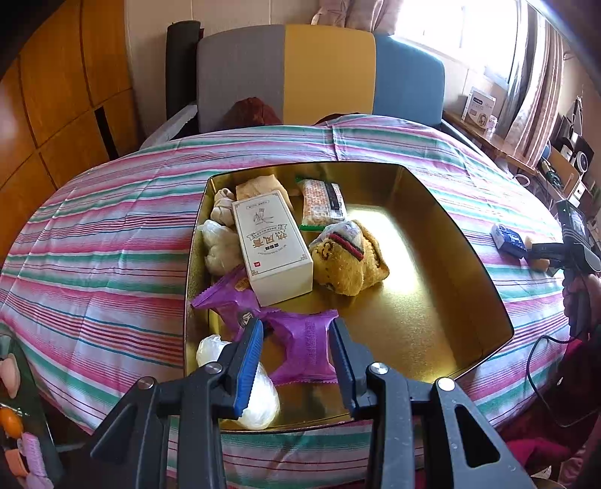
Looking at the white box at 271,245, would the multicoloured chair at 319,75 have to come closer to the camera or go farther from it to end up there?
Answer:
closer
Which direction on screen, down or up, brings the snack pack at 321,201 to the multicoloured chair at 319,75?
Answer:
up
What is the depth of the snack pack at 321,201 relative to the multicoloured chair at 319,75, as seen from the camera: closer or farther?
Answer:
closer
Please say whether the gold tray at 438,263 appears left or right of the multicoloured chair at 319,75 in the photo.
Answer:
right
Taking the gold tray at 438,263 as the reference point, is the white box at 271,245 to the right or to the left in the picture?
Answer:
left
